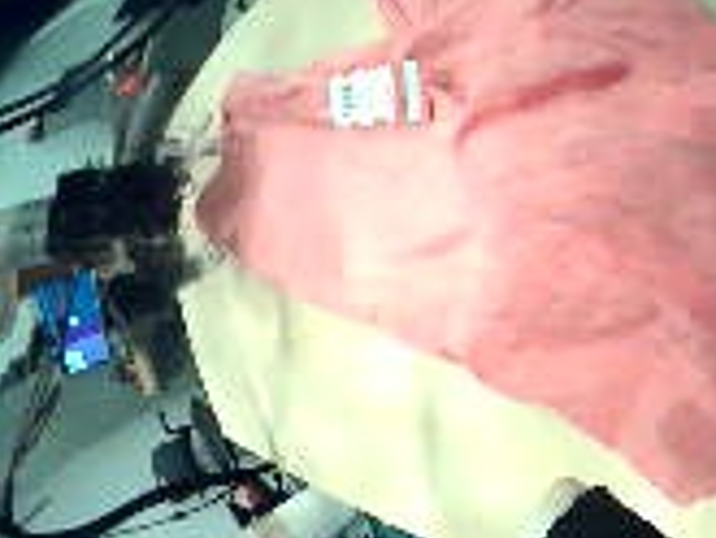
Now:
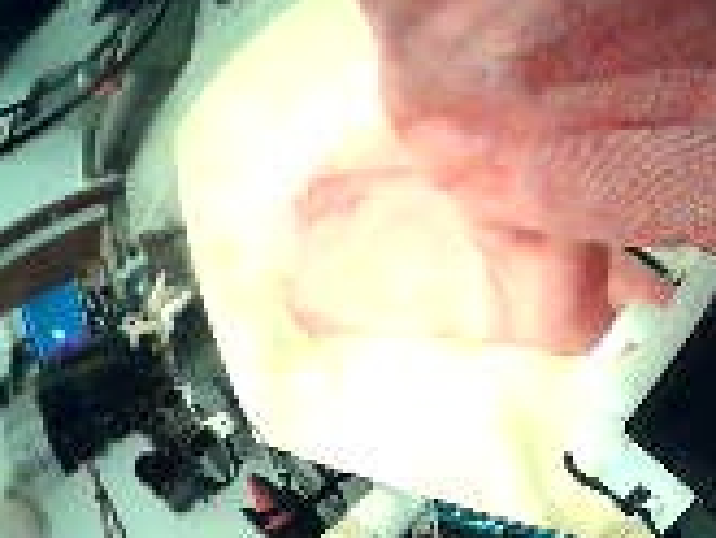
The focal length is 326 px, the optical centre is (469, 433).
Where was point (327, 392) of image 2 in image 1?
[261, 388]
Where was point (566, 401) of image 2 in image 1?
[442, 399]
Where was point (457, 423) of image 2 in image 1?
[354, 423]
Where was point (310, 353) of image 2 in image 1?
[246, 348]
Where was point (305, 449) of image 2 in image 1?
[255, 445]
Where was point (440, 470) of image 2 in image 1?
[350, 475]
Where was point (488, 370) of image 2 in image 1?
[369, 364]
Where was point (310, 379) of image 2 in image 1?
[248, 375]
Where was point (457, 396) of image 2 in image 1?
[349, 394]
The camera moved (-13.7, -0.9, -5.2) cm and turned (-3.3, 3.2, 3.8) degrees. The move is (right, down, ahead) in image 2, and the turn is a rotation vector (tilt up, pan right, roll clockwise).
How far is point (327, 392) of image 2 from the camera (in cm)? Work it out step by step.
In image 1: (261, 388)
Lens distortion: too large to triangulate
Depth ~ 49.3 cm
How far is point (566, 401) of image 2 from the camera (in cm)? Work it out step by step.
In image 1: (442, 399)
Lens distortion: small
Without the rotation = (442, 399) rotated by (3.3, -3.2, -3.8) degrees = (420, 382)
Parallax in x = 420 - 566 = -146 px
Pixels from centre = 420 - 469 = -49 px
Depth = (focal length * move right - pixels from centre * move ahead) / parallax = (326 * (-13.7) - (-49) * (-5.2)) / (-146) = (-4466.2 - 254.8) / (-146) = -4721 / (-146) = 32.3 cm
